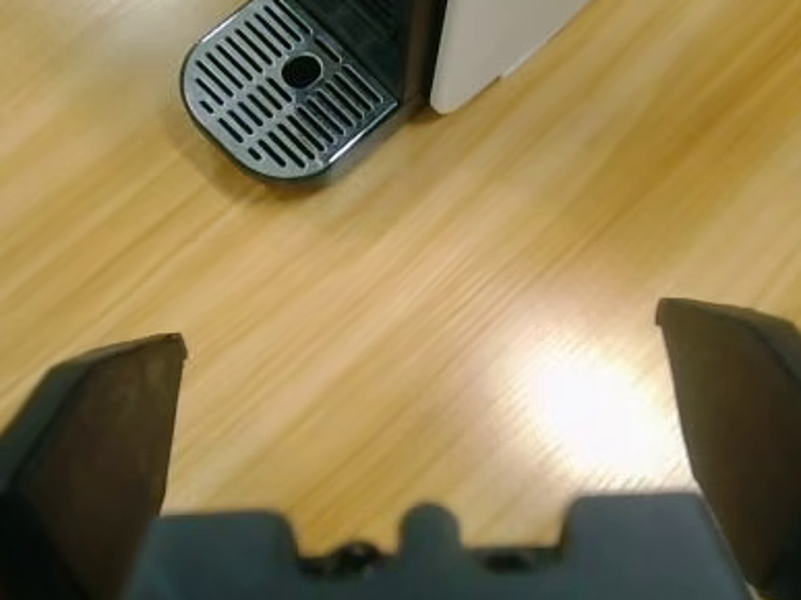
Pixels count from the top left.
Q1. Determine whether the drip tray is wider than 10 cm. Reply YES or NO.
A1. NO

